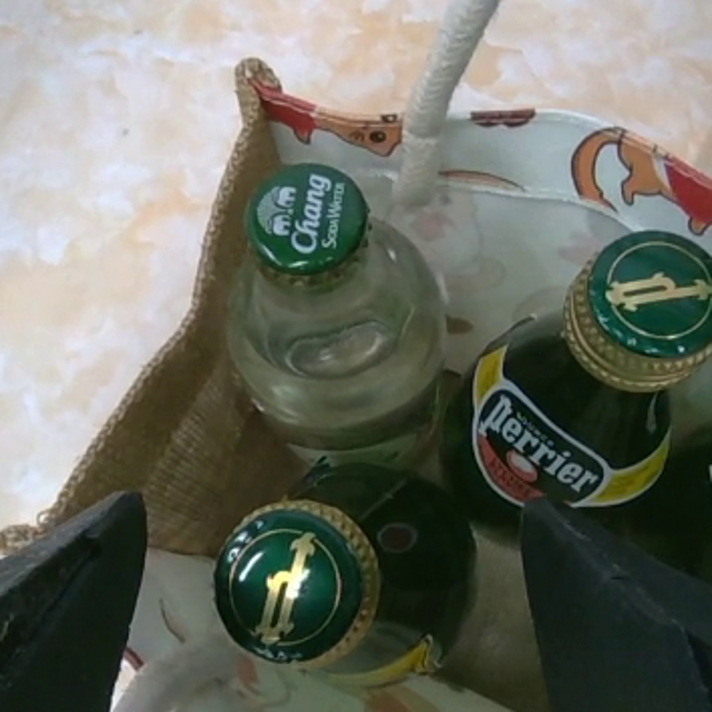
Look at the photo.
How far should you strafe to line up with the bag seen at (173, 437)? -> Left by 43 mm
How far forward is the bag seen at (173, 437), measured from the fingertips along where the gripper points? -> Approximately 44 mm
